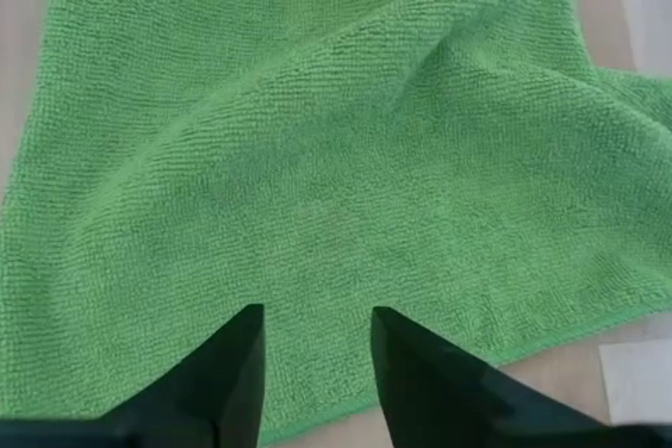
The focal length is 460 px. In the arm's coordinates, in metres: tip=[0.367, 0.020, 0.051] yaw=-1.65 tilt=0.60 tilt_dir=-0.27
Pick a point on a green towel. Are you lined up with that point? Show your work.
Green towel: at (367, 182)
Going straight down, the gripper lands at: (292, 339)
Offset right in the picture ≈ 0.029 m
Offset up in the picture ≈ 0.061 m
Picture right, in the arm's axes = (cos(yaw), sin(yaw)) = (cos(-1.65), sin(-1.65)) = (-0.079, -0.997)
Picture up, in the arm's axes = (-sin(yaw), cos(yaw)) = (0.997, -0.079)
Move = offset right * picture right + offset up * picture up = 0.029 * (-0.079, -0.997) + 0.061 * (0.997, -0.079) = (0.059, -0.034) m
Goal = tip + move = (0.367, 0.020) + (0.059, -0.034) = (0.426, -0.014) m
Distance to move = sqrt(0.059^2 + (-0.034)^2) = 0.068 m
Lined up (within 0.02 m)? 0.068 >= 0.02, so no
